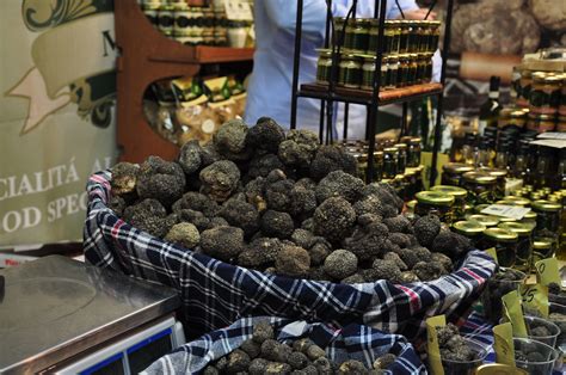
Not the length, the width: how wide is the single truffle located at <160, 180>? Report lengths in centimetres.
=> Around 6.3 cm, I'd say.
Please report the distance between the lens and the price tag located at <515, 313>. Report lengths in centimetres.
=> The price tag located at <515, 313> sits about 135.2 cm away.
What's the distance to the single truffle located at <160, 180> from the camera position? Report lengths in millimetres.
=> It's roughly 1423 mm from the lens.
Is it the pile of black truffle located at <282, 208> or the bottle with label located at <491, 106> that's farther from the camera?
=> Looks like the bottle with label.
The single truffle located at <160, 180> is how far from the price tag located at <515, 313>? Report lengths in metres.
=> Somewhere around 0.475 m.
